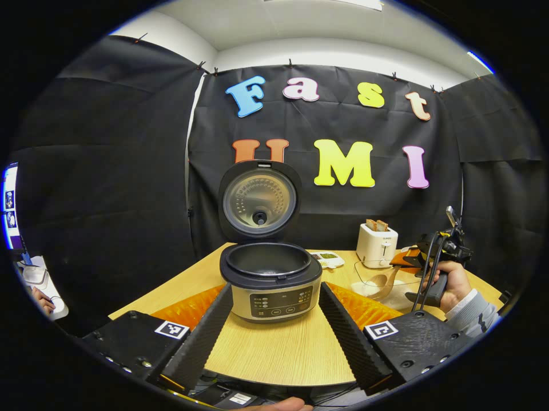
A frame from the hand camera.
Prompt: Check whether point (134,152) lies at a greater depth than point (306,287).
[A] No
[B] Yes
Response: [B] Yes

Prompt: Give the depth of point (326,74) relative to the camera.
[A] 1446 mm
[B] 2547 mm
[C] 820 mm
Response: [C] 820 mm

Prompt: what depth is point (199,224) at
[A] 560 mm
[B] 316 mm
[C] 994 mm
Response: [C] 994 mm

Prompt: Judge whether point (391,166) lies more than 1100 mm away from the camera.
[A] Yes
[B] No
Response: [B] No

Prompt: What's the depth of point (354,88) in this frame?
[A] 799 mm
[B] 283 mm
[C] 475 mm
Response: [A] 799 mm

